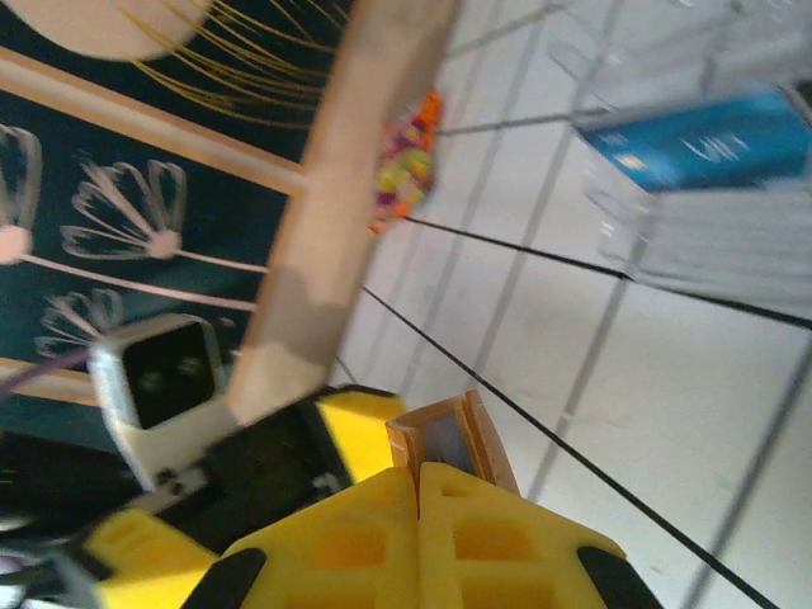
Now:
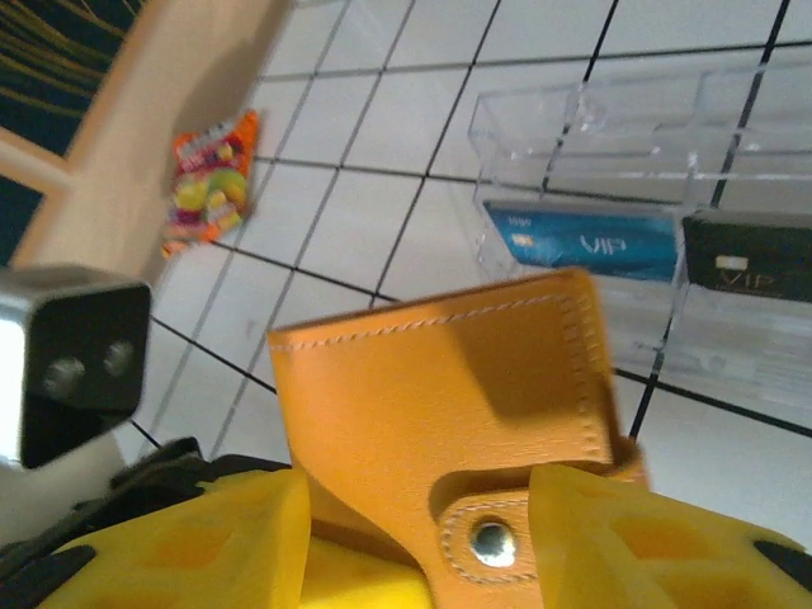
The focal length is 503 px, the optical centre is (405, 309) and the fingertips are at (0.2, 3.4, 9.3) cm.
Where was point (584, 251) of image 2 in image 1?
[704, 161]
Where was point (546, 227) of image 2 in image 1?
[644, 140]
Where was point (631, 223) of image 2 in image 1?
[732, 110]
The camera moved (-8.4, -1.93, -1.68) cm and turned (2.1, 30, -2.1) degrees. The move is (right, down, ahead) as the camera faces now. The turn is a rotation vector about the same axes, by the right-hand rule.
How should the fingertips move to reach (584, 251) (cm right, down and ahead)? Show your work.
Same point in image 1: (704, 161)
Lens distortion: small
With the camera's turn undone = (704, 161) rotated by (-2.1, -30, 2.1) degrees = (414, 205)
Disparity in x = 414 - 584 = -170 px
Pixels from centre = 414 - 405 = 9 px
Depth = (focal length * move right - pixels from centre * move ahead) / disparity = (503 * (-8.4) - 9 * (-1.68)) / (-170) = (-4225.2 - (-15.12)) / (-170) = -4210.08 / (-170) = 24.8 cm
Right of the camera = (x - centre x) * depth / focal length = (584 - 405) * 24.8 / 503 = 8.8 cm
Down from the camera = (y - centre y) * depth / focal length = (251 - 309) * 24.8 / 503 = -2.9 cm
Offset = (right, down, depth) - fingertips = (8.8, -2.9, 24.8) - (0.2, 3.4, 9.3) = (8.6, -6.3, 15.5) cm
Would closing now pinch that exact spot? no
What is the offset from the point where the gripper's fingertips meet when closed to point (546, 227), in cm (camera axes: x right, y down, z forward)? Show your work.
Same point in image 1: (644, 140)
Lens distortion: small
With the camera's turn undone = (644, 140) rotated by (-2.1, -30, 2.1) degrees = (369, 179)
Disparity in x = 369 - 546 = -177 px
Pixels from centre = 369 - 405 = -36 px
Depth = (focal length * move right - pixels from centre * move ahead) / disparity = (503 * (-8.4) - (-36) * (-1.68)) / (-177) = (-4225.2 - 60.48) / (-177) = -4285.68 / (-177) = 24.2 cm
Right of the camera = (x - centre x) * depth / focal length = (546 - 405) * 24.2 / 503 = 6.8 cm
Down from the camera = (y - centre y) * depth / focal length = (227 - 309) * 24.2 / 503 = -3.9 cm
Offset = (right, down, depth) - fingertips = (6.8, -3.9, 24.2) - (0.2, 3.4, 9.3) = (6.6, -7.3, 14.9) cm
Would closing now pinch that exact spot? no
